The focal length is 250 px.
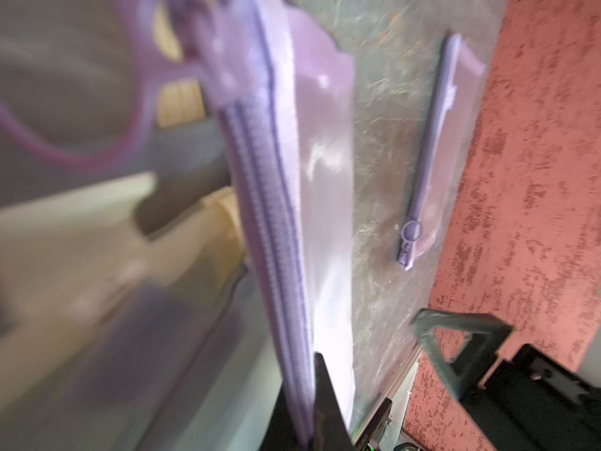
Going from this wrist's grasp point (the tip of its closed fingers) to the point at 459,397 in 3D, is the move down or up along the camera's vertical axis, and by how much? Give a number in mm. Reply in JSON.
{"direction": "down", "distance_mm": 69}

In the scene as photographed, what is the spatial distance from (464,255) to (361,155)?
0.465m

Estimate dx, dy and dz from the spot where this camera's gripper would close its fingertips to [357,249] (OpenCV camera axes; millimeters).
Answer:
(43, -32, 104)

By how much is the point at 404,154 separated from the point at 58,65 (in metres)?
0.222

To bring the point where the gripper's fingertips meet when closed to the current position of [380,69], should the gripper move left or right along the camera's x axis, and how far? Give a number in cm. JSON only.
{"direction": "right", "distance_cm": 4.8}

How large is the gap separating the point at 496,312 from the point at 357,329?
415 mm

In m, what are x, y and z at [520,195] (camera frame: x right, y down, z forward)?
(0.391, -0.049, 0.440)

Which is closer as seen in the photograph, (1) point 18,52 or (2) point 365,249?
(1) point 18,52

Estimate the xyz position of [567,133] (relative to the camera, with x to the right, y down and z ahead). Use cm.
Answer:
(42.8, -13.8, 39.5)

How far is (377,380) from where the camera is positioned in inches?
13.98

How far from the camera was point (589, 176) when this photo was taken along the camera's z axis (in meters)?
0.384

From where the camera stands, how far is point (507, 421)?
6.35 inches

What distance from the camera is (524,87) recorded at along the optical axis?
42.0 cm

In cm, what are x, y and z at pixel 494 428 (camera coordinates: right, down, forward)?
(12.8, 12.5, 16.4)

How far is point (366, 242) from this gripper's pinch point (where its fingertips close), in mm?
130

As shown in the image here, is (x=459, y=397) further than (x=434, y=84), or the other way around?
(x=434, y=84)

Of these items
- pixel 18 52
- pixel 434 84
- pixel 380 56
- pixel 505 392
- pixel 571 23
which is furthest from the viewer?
pixel 571 23

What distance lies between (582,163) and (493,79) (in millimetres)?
191

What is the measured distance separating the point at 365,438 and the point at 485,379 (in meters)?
0.245

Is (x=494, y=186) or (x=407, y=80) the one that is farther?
(x=494, y=186)

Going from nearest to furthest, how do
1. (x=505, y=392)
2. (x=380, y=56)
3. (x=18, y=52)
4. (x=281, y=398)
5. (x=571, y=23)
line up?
(x=18, y=52)
(x=281, y=398)
(x=380, y=56)
(x=505, y=392)
(x=571, y=23)

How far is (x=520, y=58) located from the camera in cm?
41.9

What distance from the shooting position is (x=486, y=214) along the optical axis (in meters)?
0.477

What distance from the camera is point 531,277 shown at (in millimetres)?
444

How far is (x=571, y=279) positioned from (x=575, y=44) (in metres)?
0.347

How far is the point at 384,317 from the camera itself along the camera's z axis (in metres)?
0.299

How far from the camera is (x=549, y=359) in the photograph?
0.567ft
